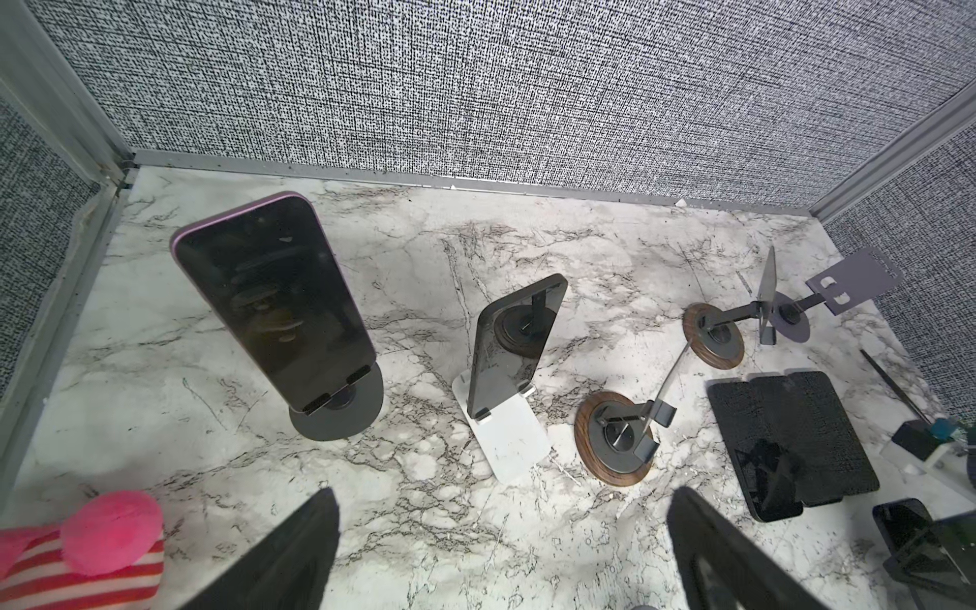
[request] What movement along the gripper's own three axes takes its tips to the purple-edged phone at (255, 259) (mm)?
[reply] Left: 140mm, up: 26mm, forward: 128mm.
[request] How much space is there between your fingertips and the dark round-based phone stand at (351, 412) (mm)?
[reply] 274mm.
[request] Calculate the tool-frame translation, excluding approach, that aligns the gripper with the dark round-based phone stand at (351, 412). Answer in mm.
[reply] Left: 142mm, down: 137mm.
